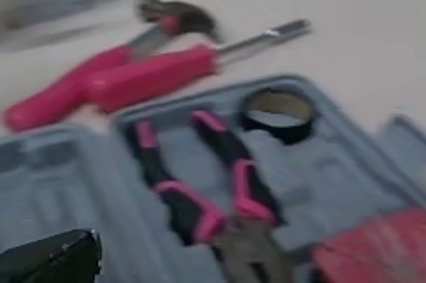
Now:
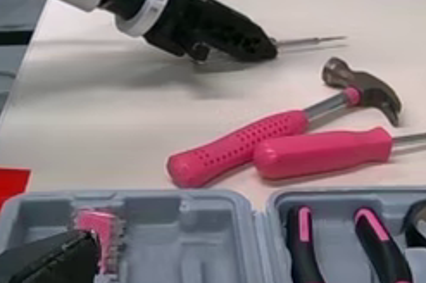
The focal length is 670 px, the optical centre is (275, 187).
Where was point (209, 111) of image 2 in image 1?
[31, 63]
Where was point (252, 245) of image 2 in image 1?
[100, 162]
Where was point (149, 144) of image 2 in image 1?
out of view
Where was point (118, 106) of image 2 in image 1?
out of view
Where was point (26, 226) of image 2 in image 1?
out of view
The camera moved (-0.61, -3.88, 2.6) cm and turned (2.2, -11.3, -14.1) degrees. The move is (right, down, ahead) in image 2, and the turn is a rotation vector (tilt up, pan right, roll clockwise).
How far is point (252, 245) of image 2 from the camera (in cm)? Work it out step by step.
Match in image 1: (100, 162)
Lens distortion: small
With the camera's turn undone = (100, 162) rotated by (-2.2, 11.3, 14.1) degrees = (243, 163)
Disparity in y = 163 - 245 = -82 px
Pixels from centre = 163 - 187 = -24 px
Depth = (focal length * move down - pixels from centre * move ahead) / disparity = (670 * (-3.88) - (-24) * 2.6) / (-82) = (-2599.6 - (-62.4)) / (-82) = -2537.2 / (-82) = 30.9 cm
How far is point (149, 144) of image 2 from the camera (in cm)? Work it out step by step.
Match in image 1: out of view, so can't triangulate
Depth ~ 40.3 cm
